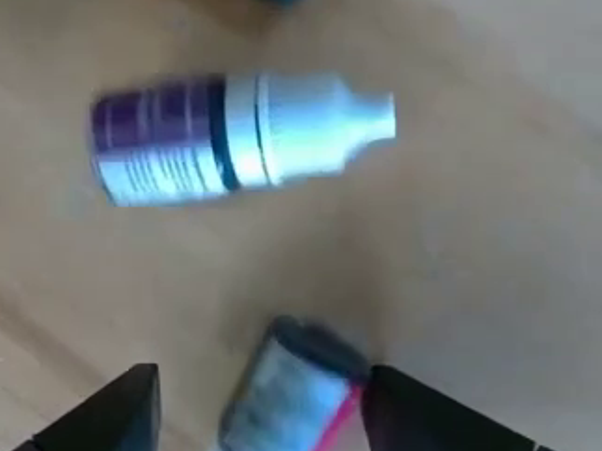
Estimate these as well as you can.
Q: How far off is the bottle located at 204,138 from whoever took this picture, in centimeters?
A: 8.5 cm
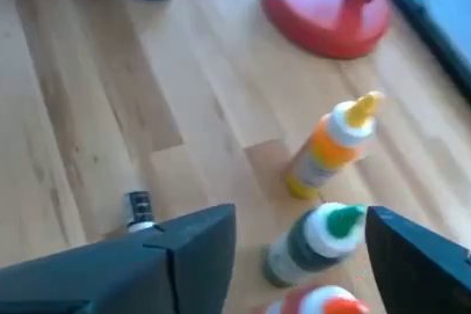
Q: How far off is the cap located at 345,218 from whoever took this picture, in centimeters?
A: 19.1 cm
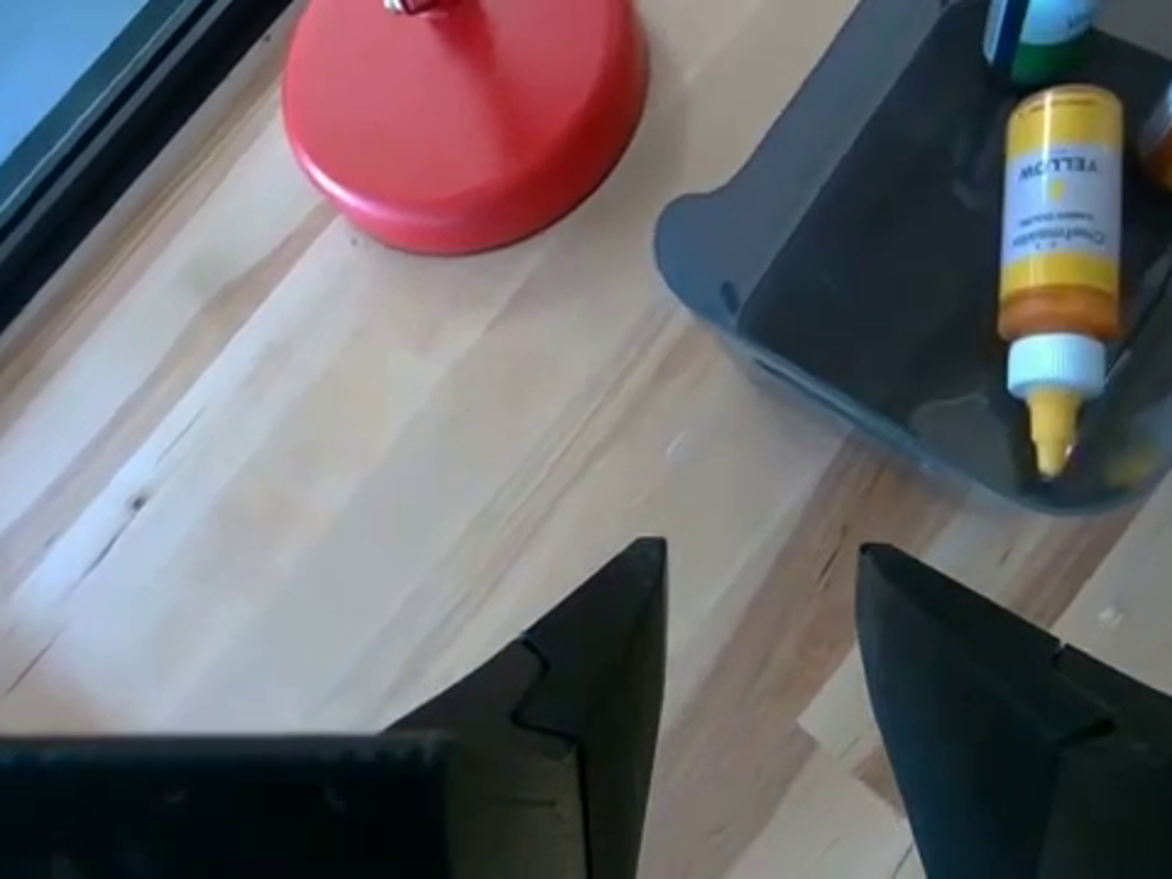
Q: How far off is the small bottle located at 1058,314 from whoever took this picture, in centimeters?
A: 23.7 cm
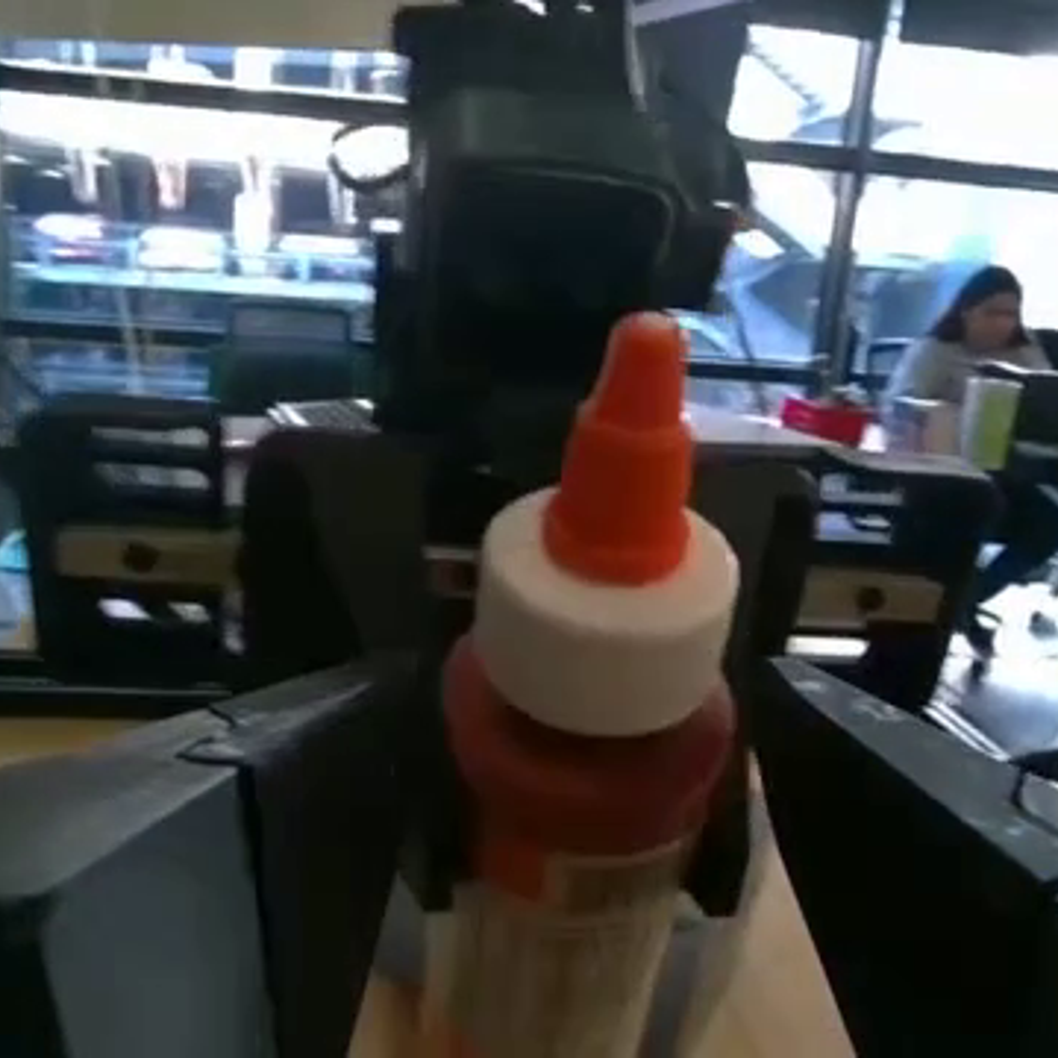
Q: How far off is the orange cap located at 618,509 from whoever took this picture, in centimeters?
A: 9.4 cm
